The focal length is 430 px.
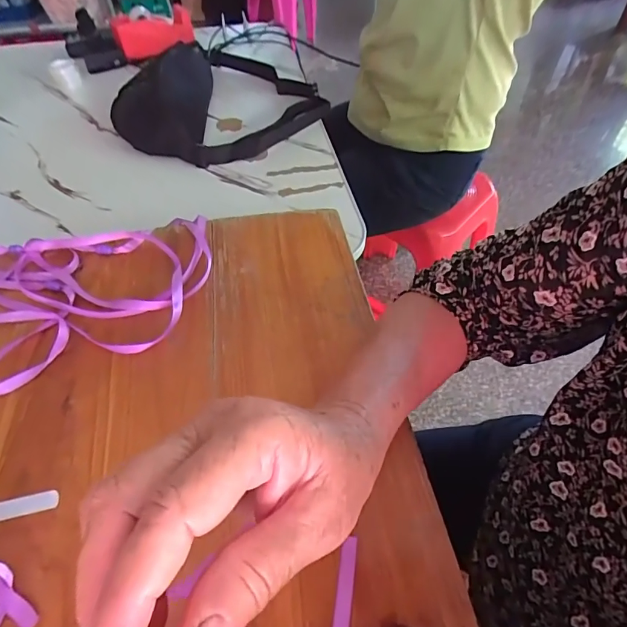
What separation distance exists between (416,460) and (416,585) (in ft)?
0.258

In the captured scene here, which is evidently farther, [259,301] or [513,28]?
[513,28]

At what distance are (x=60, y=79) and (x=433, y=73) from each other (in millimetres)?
696

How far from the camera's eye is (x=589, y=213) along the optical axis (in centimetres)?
26.6

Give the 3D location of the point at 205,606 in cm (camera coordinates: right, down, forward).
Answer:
(-3.1, 8.5, 12.5)

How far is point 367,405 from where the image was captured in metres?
0.224

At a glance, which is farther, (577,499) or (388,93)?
(388,93)

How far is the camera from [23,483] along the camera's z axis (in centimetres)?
31.0

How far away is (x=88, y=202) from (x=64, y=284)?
0.730 feet

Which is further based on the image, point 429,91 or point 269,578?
point 429,91

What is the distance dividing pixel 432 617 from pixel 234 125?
70.6 cm

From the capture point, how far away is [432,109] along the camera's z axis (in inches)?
29.14

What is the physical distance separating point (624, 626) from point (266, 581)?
277 mm

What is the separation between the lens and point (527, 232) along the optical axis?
0.301m

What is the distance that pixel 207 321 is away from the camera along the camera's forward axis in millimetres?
393

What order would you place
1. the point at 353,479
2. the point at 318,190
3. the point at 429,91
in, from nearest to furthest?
the point at 353,479
the point at 318,190
the point at 429,91

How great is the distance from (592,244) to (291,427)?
220 mm

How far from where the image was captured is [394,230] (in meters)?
0.916

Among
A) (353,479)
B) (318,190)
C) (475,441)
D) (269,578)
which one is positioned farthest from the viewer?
(318,190)

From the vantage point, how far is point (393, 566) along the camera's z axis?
26.7cm

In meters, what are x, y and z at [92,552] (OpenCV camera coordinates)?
(-0.067, 0.072, 0.130)

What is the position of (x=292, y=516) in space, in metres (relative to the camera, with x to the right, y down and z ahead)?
(-0.007, 0.071, 0.151)

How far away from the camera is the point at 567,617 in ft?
1.022
